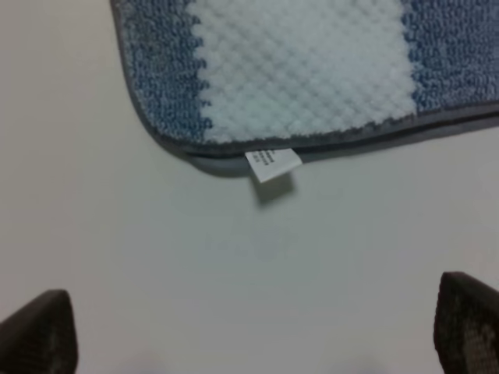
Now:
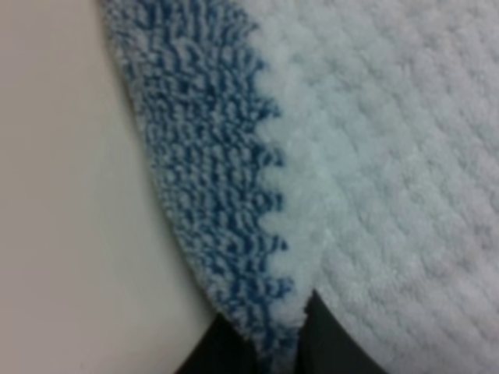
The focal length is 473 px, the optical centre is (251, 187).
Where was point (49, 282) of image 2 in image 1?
[92, 84]
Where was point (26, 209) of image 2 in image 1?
[74, 46]
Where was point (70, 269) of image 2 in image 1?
[102, 76]
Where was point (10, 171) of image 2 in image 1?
[63, 27]
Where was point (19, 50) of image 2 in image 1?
out of view
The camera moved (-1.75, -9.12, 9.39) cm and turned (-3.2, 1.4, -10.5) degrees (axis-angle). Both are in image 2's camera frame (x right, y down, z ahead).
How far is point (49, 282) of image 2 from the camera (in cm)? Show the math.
Match in image 1: (92, 84)
Lens distortion: small
Corrected for the turn = (92, 84) rotated by (3.2, -1.4, 10.5) degrees = (101, 26)
Disparity in y = 26 - 282 = -256 px
Pixels from centre = 26 - 187 = -161 px
Depth = (focal length * move down - pixels from centre * move ahead) / disparity = (473 * (-9.12) - (-161) * 9.39) / (-256) = (-4313.76 - (-1511.79)) / (-256) = -2801.97 / (-256) = 10.9 cm
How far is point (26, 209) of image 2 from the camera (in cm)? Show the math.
Match in image 1: (74, 46)
Lens distortion: small
Corrected for the turn = (74, 46) rotated by (3.2, -1.4, 10.5) degrees = (89, -17)
Disparity in y = -17 - 209 = -226 px
Pixels from centre = -17 - 187 = -204 px
Depth = (focal length * move down - pixels from centre * move ahead) / disparity = (473 * (-9.12) - (-204) * 9.39) / (-226) = (-4313.76 - (-1915.56)) / (-226) = -2398.2 / (-226) = 10.6 cm
